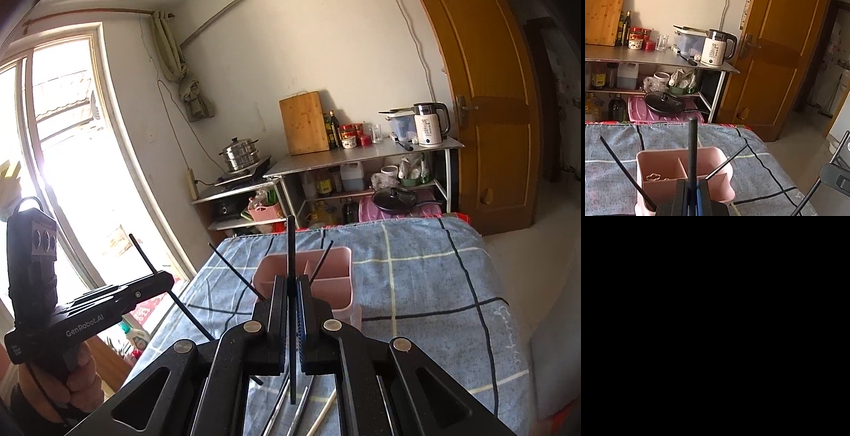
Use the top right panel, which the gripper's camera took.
Out of the black chopstick at (693, 152) and the caddy at (662, 165), which one is the farther away?
A) the caddy
B) the black chopstick
A
Depth check: which is nearer the camera, the point at (604, 161) or the point at (709, 126)?
A) the point at (709, 126)
B) the point at (604, 161)
B
depth from camera for the point at (617, 206)
A) 33.1 cm
B) 20.4 cm
C) 12.6 cm
A
